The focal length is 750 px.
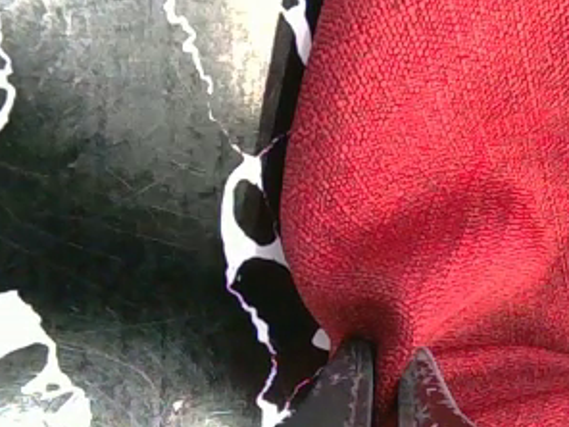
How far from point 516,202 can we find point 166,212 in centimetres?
7.5

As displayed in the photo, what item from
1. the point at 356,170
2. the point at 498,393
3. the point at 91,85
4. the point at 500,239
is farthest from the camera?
the point at 498,393

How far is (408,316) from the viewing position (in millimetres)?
136

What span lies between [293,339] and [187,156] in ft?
0.157

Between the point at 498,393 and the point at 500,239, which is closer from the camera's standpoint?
the point at 500,239

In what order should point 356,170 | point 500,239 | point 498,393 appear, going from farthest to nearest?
point 498,393 > point 500,239 > point 356,170

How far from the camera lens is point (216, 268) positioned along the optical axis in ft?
0.429

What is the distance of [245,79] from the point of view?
0.389 feet

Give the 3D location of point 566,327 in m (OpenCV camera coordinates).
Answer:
(0.072, 0.029, 0.184)

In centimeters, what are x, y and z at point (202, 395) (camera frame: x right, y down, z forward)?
(-1.5, 3.4, 14.1)

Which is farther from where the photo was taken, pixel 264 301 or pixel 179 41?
pixel 264 301

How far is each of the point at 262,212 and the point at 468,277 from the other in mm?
45

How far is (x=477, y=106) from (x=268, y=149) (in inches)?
1.63

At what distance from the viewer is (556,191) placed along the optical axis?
159 millimetres

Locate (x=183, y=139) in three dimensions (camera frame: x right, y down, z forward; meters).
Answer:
(-0.015, -0.011, 0.117)

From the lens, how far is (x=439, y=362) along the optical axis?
0.525ft

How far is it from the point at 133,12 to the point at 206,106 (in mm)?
18

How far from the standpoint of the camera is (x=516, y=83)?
139mm

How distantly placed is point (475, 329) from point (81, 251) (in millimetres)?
89

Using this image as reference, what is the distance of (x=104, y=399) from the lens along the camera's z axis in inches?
5.07

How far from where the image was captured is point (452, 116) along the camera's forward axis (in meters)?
0.137

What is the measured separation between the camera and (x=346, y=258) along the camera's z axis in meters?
0.131
